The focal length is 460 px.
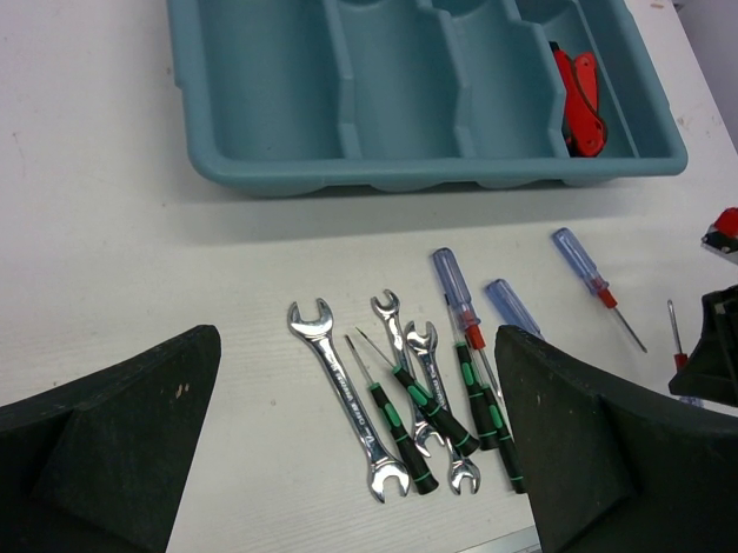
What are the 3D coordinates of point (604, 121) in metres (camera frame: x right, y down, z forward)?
(0.287, -0.188, 0.555)

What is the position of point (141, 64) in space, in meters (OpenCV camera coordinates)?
(-0.206, -0.192, 0.417)

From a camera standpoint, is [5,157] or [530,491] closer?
[530,491]

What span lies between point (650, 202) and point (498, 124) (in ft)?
0.795

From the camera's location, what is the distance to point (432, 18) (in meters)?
0.469

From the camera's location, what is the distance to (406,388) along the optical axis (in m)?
0.392

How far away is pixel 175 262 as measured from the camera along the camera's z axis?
373mm

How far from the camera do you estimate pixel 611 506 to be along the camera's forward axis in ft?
0.250

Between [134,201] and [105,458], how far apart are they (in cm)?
33.7

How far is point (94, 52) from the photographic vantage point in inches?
15.99

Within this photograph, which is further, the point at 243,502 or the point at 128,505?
the point at 243,502

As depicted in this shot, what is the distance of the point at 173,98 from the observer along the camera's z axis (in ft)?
1.368

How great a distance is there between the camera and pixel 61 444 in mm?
75

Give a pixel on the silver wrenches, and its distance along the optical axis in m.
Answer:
(347,401), 0.378 m

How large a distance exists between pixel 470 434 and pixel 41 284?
35.7 centimetres

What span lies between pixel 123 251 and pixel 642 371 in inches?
20.75

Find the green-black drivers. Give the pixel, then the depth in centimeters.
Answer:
(400, 425), 38.0 centimeters

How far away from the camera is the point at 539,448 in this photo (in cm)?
11.0

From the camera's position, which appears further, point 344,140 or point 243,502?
point 344,140
